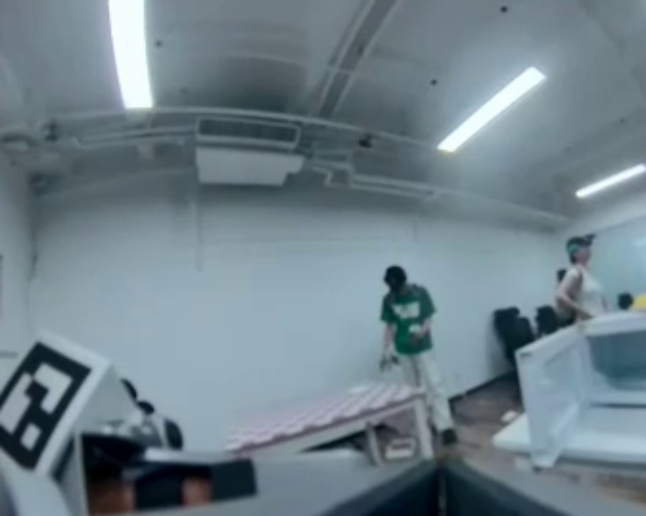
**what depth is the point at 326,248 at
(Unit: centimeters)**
348.7cm

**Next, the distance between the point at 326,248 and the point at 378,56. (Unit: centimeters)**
208.0cm

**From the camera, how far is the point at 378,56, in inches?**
105.4in

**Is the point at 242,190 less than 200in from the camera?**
yes

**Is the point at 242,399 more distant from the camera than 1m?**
yes

